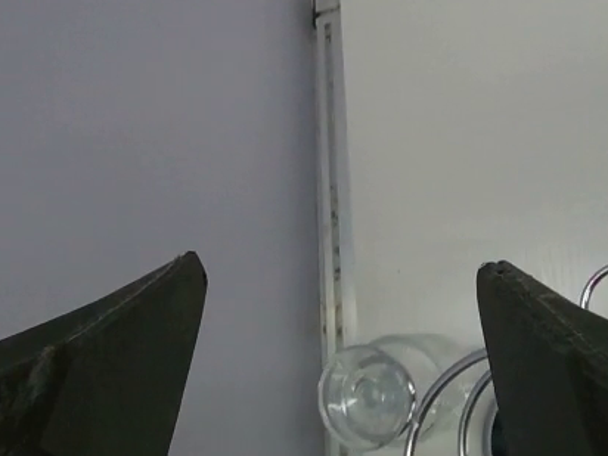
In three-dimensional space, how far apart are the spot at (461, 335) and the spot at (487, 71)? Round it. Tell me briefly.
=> Around 26 centimeters, point to point.
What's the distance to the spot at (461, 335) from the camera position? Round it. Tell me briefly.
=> 53 centimeters or so.
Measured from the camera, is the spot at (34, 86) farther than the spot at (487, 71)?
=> no
